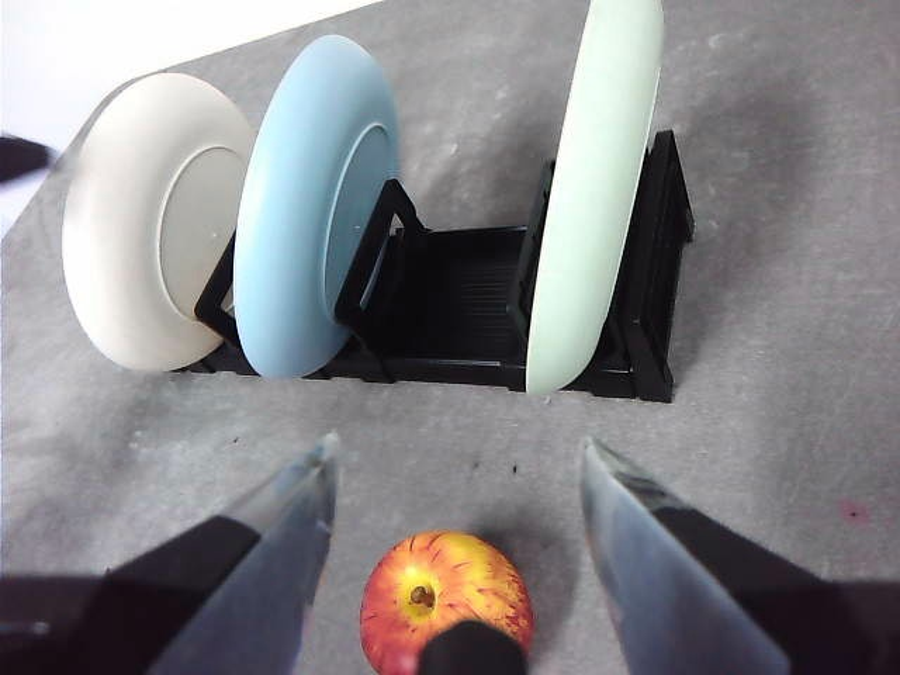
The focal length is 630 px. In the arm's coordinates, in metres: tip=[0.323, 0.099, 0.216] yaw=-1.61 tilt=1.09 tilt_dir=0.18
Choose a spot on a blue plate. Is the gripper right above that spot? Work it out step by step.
Blue plate: at (324, 158)
Going straight down, the gripper lands at: (631, 663)
Error right in the picture ≈ -0.082 m
Error up in the picture ≈ 0.186 m
Picture right, in the arm's axes = (cos(yaw), sin(yaw)) = (cos(-1.61), sin(-1.61)) = (-0.039, -0.999)
Picture up, in the arm's axes = (-sin(yaw), cos(yaw)) = (0.999, -0.039)
Move = error right · picture right + error up · picture up = -0.082 · (-0.039, -0.999) + 0.186 · (0.999, -0.039) = (0.189, 0.075) m
Goal = tip + move = (0.323, 0.099) + (0.189, 0.075) = (0.512, 0.174) m
Length of the move = √(0.189² + 0.075²) = 0.203 m
Lined up (within 0.02 m)? 0.203 ≥ 0.02, so no
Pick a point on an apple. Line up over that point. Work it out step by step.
Apple: at (439, 580)
Going straight down, the gripper lands at: (631, 663)
Error right in the picture ≈ -0.065 m
Error up in the picture ≈ 0.024 m
Picture right, in the arm's axes = (cos(yaw), sin(yaw)) = (cos(-1.61), sin(-1.61)) = (-0.039, -0.999)
Picture up, in the arm's axes = (-sin(yaw), cos(yaw)) = (0.999, -0.039)
Move = error right · picture right + error up · picture up = -0.065 · (-0.039, -0.999) + 0.024 · (0.999, -0.039) = (0.027, 0.064) m
Goal = tip + move = (0.323, 0.099) + (0.027, 0.064) = (0.350, 0.163) m
Length of the move = √(0.027² + 0.064²) = 0.069 m
Lined up before the move (within 0.02 m)? 0.069 ≥ 0.02, so no
